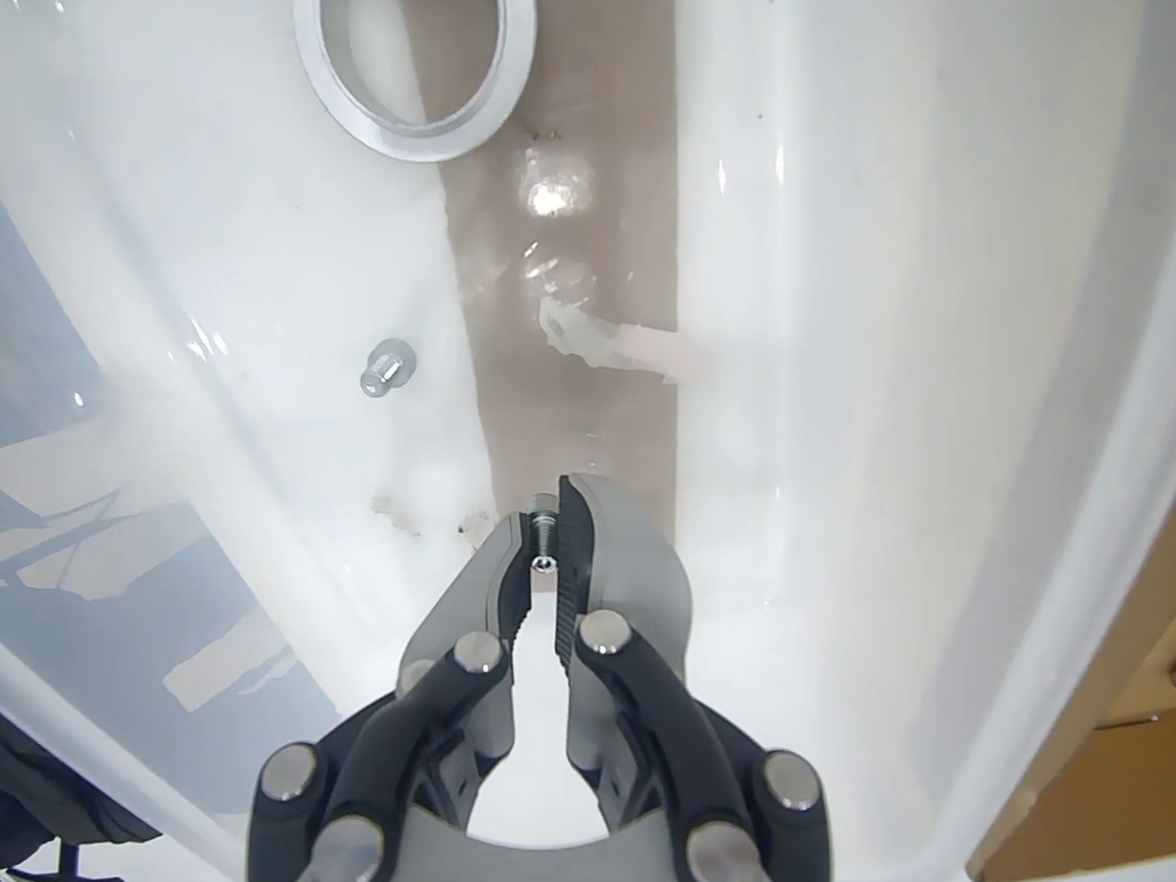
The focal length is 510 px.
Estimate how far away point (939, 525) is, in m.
0.180
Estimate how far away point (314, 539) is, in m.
0.192
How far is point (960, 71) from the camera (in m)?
0.109
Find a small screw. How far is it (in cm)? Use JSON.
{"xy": [544, 540], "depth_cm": 12.5}
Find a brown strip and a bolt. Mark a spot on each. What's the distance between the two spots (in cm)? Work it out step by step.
Brown strip: pixel (578, 239), depth: about 13.2 cm
Bolt: pixel (389, 370), depth: about 14.4 cm
Difference in the image plane: about 6.1 cm
Depth difference = 14.4 - 13.2 = 1.2 cm
Straight-line distance = sqrt(difference in the image plane^2 + depth difference^2) = sqrt(6.1^2 + 1.2^2) = 6.2 cm
